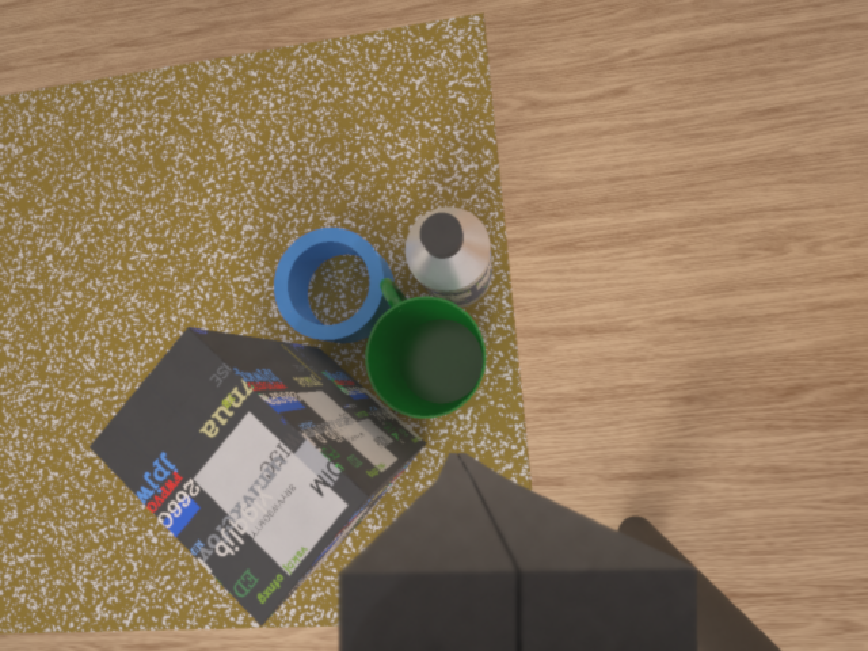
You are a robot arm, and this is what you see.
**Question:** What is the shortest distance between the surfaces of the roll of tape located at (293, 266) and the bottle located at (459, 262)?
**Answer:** 3 centimeters

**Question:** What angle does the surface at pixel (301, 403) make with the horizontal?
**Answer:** 90°

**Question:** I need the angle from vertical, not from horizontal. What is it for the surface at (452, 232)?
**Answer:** 90°

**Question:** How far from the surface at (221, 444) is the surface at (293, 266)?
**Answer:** 22 centimeters

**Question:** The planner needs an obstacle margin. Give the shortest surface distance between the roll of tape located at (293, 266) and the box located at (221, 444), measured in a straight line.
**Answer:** 1 centimeter

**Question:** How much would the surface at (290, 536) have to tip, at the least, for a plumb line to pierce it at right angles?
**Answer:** 0°

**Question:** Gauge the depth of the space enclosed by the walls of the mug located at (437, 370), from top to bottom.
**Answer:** 10 centimeters

